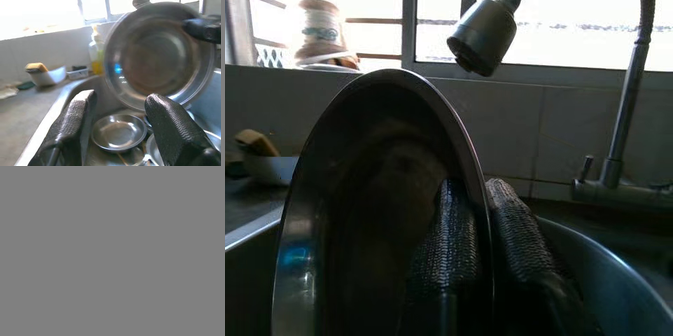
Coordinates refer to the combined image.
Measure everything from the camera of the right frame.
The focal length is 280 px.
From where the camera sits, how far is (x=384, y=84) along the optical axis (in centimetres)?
13.6

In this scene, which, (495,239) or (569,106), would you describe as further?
(569,106)

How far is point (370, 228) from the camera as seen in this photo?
0.182m

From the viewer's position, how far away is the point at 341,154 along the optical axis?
0.629ft

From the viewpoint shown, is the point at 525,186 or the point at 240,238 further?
the point at 525,186

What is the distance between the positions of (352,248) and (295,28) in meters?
0.690

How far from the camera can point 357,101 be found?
16.2 centimetres

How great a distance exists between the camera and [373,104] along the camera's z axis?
0.158m

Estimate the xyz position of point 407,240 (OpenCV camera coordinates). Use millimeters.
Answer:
(-22, 41, 156)

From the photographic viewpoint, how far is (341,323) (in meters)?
0.178

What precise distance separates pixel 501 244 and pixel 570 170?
44.6 cm

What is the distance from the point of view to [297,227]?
19.7cm

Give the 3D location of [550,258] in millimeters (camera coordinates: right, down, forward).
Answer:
(22, 20, 61)

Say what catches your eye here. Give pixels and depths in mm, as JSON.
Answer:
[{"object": "faucet", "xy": [483, 31], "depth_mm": 218}]

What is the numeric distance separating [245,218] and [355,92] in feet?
0.989

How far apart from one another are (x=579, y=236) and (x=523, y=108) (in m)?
0.214

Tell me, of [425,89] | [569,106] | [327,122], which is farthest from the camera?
[569,106]

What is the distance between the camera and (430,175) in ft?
0.477
